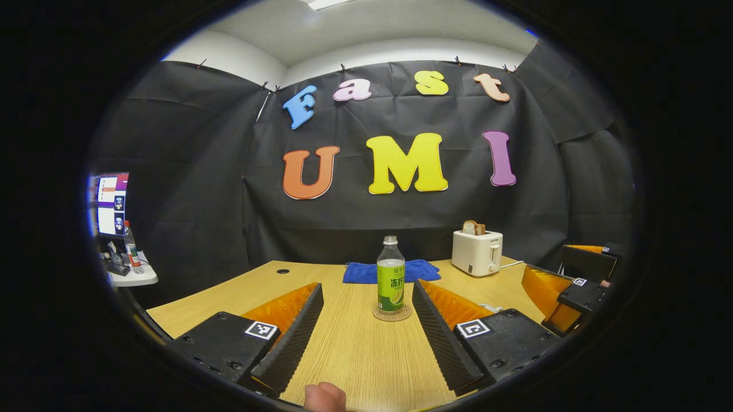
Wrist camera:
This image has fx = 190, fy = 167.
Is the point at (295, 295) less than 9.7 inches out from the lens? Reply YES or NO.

YES

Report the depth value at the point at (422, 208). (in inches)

Roughly 27.8 inches.

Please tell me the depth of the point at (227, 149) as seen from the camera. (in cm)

The depth is 68.4 centimetres.

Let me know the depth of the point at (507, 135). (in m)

Around 0.595 metres.

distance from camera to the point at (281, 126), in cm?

Maybe 86.5 centimetres.

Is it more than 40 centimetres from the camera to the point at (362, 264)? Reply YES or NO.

YES

